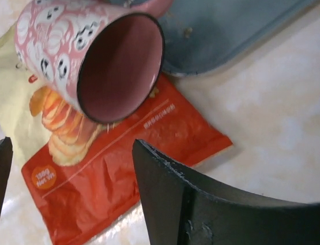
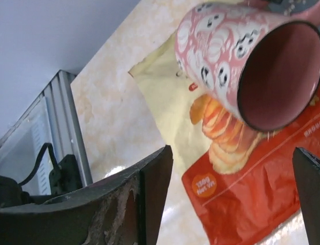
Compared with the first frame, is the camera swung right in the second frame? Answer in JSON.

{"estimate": "no"}

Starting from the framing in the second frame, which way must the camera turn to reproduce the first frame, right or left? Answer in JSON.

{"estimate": "right"}

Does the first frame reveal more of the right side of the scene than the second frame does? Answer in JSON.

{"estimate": "yes"}

